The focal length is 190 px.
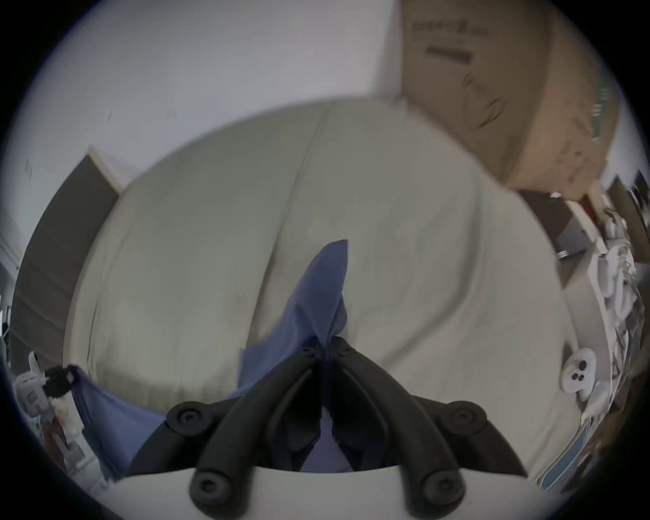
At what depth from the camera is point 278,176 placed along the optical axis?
299 millimetres

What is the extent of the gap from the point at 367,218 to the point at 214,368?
0.246 metres

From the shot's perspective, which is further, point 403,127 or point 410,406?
point 403,127

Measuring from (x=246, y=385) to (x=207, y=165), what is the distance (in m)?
0.497

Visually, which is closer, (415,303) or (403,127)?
(415,303)

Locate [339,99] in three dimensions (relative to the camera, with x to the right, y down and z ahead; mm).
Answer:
(51, -576, 529)

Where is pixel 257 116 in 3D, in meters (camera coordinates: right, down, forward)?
(-0.247, -0.531, 0.550)

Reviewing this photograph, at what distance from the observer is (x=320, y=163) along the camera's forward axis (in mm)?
303

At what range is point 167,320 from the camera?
19.3 cm

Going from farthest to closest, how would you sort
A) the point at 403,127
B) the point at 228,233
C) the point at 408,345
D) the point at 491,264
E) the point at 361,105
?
the point at 361,105
the point at 403,127
the point at 228,233
the point at 491,264
the point at 408,345

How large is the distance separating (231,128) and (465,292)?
784 mm

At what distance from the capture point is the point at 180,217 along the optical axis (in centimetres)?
29.8

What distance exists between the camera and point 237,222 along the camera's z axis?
0.258 metres

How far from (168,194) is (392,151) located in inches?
20.96

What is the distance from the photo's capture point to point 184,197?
0.334 meters

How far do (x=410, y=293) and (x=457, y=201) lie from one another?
0.551ft

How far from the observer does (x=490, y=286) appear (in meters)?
0.164

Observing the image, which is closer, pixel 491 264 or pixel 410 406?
pixel 410 406

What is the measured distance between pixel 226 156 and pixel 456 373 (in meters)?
0.578

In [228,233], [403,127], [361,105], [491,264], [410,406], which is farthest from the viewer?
[361,105]

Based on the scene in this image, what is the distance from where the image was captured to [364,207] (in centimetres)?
23.9

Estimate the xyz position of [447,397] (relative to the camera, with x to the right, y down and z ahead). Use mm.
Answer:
(111, 125, 122)

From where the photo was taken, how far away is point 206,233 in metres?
0.259
